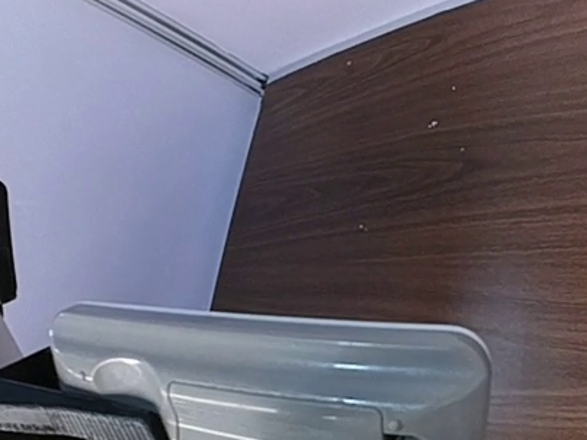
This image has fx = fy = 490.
1. Which is nearest the camera out of the spot at pixel column 541, row 105 and the spot at pixel column 218, row 398? Answer in JSON.
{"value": "spot at pixel column 218, row 398"}
2. What distance is there between the spot at pixel column 209, row 360 and the spot at pixel column 541, row 105? Answer in meters. Round it. Answer in JSON.
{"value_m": 0.43}
3. Is the spot at pixel column 423, row 266 nearer than 0.3 meters to the camera or not? Answer in JSON.
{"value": false}
4. From where this photo was taken, how far away is the spot at pixel column 173, row 55? Answer in meters. Round it. Answer in JSON.
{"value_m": 0.80}
5. The spot at pixel column 13, row 294 is further than the spot at pixel column 209, row 360 by how much? Answer in meters. Round it. Answer in JSON.
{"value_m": 0.06}
6. Camera distance of the spot at pixel column 551, row 22? Answer in meters. Round it. Answer in JSON.
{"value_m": 0.45}
